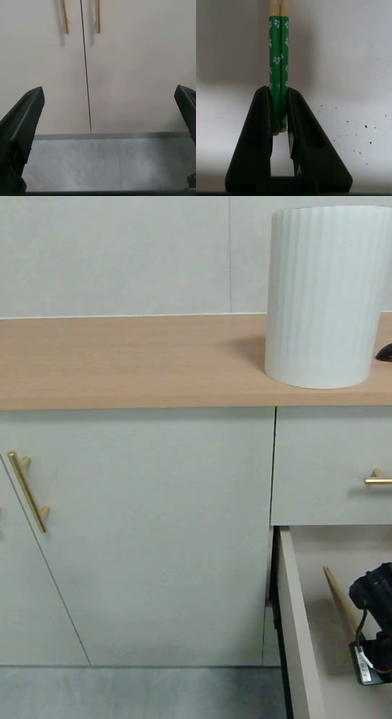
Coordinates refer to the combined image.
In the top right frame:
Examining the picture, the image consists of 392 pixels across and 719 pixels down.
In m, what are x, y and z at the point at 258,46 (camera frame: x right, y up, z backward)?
(-0.028, 0.042, -0.139)

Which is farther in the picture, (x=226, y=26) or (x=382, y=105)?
(x=382, y=105)

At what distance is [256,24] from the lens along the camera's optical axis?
13.5cm

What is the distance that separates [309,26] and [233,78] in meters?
0.074

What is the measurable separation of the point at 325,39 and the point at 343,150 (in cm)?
10.6

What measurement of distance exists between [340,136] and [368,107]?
0.121ft

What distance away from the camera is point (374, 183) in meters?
0.203

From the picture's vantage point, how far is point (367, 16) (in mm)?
153

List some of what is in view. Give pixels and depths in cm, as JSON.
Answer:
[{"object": "speckled drawer floor", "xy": [363, 82], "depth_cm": 16.8}]

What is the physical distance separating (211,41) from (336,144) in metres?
0.145

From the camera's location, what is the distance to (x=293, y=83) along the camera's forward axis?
154 mm

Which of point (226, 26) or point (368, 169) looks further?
point (368, 169)

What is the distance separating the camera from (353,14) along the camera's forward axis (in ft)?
0.493

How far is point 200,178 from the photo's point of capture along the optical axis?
0.168 metres

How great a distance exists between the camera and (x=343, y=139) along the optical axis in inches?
7.08

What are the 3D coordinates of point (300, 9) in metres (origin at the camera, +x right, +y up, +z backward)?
(0.005, 0.069, -0.141)

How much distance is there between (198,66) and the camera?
134 millimetres
